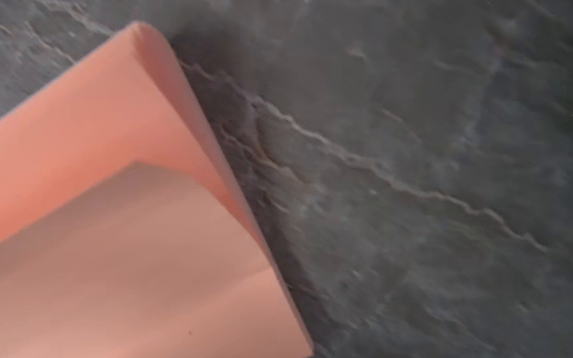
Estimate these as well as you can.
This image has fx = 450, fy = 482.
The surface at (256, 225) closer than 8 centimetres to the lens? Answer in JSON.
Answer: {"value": false}
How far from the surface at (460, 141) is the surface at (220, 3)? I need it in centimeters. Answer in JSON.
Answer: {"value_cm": 6.0}
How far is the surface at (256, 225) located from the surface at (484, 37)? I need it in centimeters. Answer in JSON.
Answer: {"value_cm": 6.0}
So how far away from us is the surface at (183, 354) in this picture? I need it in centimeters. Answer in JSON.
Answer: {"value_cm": 10.2}
